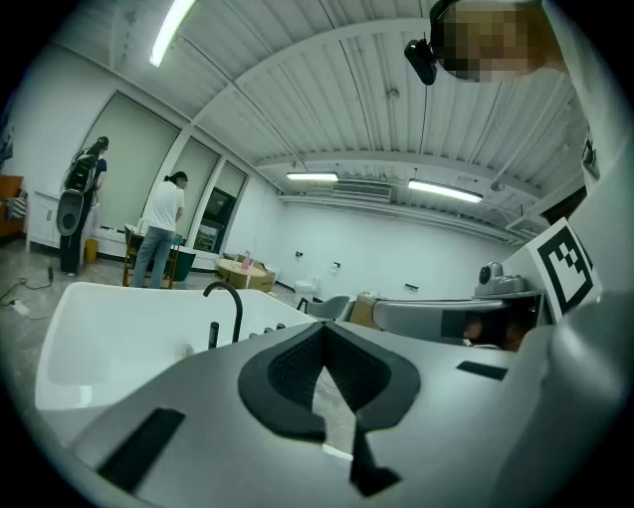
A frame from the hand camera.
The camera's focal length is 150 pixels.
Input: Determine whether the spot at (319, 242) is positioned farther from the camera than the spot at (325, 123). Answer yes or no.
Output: yes
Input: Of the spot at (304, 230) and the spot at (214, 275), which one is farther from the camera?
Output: the spot at (304, 230)
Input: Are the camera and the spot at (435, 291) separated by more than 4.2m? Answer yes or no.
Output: no
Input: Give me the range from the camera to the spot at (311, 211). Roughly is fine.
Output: 4.1m
